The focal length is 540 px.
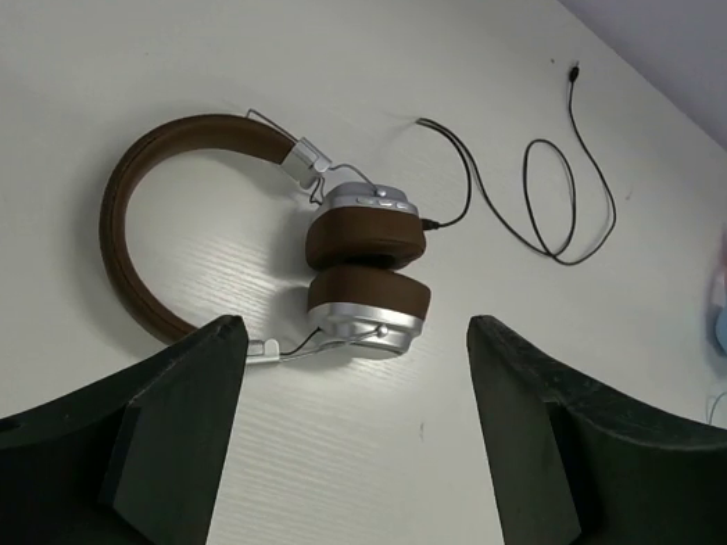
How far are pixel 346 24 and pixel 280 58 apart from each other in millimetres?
75

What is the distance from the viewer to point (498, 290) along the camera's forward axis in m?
0.463

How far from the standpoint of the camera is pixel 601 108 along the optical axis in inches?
23.82

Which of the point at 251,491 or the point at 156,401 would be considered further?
the point at 251,491

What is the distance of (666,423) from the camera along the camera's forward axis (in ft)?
0.245

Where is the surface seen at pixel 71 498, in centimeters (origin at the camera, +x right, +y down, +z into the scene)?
(-3.6, 2.8, 6.8)

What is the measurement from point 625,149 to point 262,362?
49.9cm

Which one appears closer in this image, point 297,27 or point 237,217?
point 237,217

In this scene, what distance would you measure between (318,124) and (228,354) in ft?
0.977

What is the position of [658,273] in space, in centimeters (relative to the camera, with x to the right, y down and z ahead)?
(33.1, 0.1, 59.7)

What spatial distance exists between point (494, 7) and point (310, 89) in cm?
25.7

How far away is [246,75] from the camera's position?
379 millimetres

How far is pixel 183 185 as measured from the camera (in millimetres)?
340

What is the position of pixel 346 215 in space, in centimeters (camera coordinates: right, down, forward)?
(-1.0, -3.4, 32.4)

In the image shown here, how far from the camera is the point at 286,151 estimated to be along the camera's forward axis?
346 mm

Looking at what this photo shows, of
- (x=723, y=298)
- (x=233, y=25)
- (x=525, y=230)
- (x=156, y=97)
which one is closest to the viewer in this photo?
(x=156, y=97)

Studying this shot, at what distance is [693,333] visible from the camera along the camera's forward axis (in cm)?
61.0

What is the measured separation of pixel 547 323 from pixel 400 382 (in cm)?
17.0

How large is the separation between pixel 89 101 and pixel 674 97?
69.7 cm

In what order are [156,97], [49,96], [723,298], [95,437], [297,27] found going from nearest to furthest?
1. [95,437]
2. [49,96]
3. [156,97]
4. [297,27]
5. [723,298]

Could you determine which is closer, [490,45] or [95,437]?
[95,437]

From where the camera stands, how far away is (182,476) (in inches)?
4.11

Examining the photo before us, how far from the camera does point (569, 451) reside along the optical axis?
0.241ft
